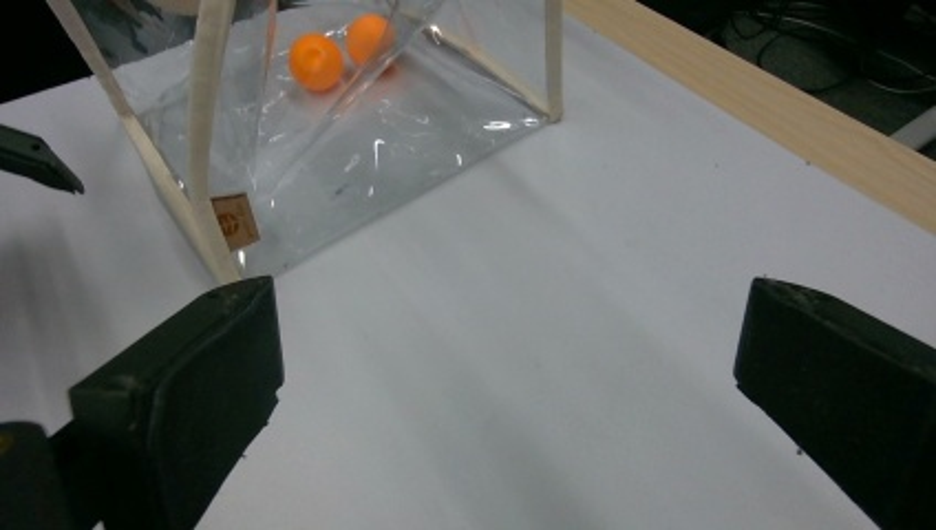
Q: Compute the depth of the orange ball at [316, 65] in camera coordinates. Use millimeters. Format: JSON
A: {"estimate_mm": 377}
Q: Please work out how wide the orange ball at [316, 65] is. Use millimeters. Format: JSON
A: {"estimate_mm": 41}
